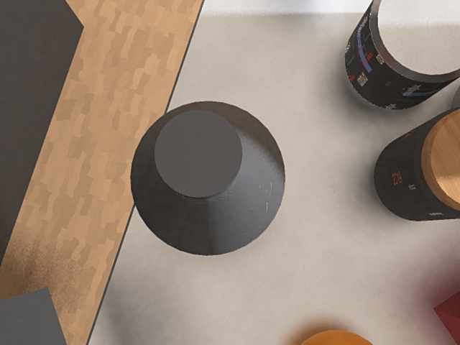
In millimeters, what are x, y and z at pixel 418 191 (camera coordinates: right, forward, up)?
(109, 445, -11)

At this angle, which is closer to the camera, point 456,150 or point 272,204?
point 272,204

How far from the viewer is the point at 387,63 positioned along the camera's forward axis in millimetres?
463

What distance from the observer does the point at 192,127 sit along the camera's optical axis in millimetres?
264

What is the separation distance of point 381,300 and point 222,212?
0.26 m

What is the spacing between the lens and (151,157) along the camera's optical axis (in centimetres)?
35.1

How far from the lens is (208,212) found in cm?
33.1

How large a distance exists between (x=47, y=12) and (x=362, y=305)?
76.1 cm

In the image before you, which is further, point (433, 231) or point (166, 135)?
point (433, 231)

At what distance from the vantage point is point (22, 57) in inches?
42.99

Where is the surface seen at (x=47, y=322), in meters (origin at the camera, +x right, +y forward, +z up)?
(-0.106, 0.451, -0.087)

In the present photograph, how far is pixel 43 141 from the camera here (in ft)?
4.39

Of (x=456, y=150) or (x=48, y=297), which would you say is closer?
(x=456, y=150)

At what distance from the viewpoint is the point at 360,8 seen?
0.57 meters

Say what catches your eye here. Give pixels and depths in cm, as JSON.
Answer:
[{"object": "bottle", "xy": [205, 172], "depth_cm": 26.3}]

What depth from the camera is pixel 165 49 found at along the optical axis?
1354mm

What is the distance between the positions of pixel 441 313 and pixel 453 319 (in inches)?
1.07

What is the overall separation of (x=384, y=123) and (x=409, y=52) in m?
0.11
